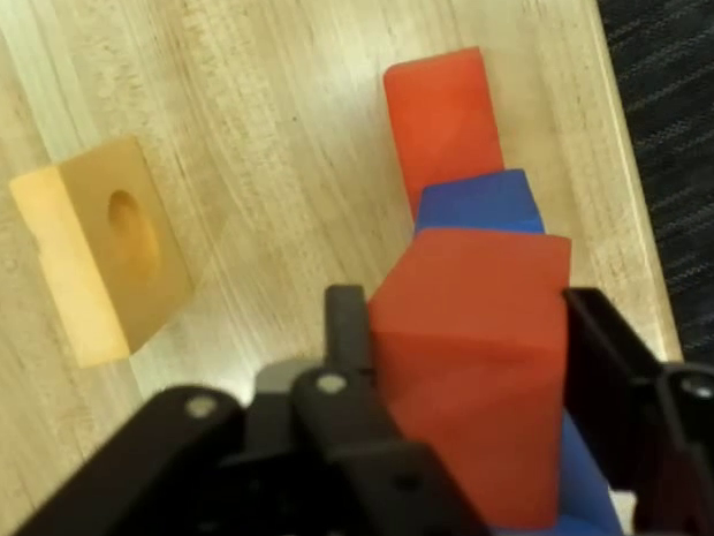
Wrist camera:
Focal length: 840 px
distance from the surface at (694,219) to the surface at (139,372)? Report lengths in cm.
I get 114.0 centimeters.
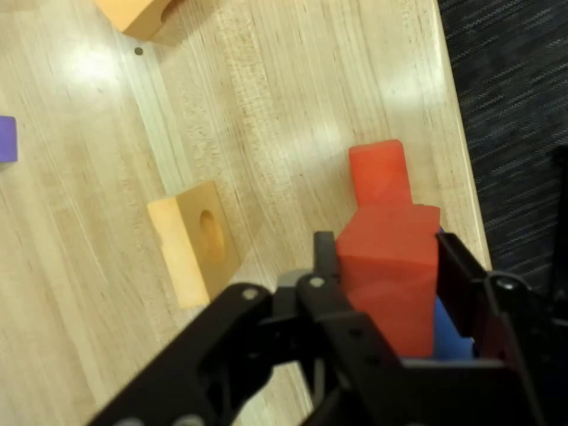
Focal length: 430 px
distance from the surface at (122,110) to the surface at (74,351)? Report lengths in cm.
I get 22.6 centimeters.
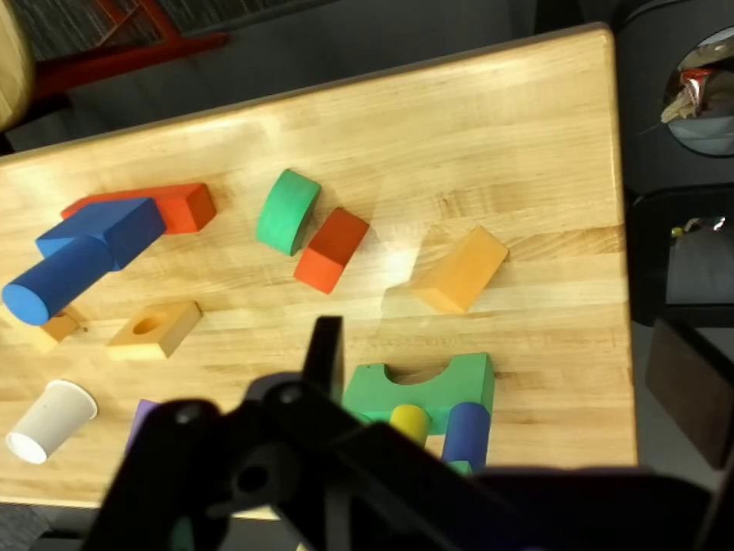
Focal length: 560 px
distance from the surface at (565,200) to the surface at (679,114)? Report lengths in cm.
I get 51.7 centimeters.
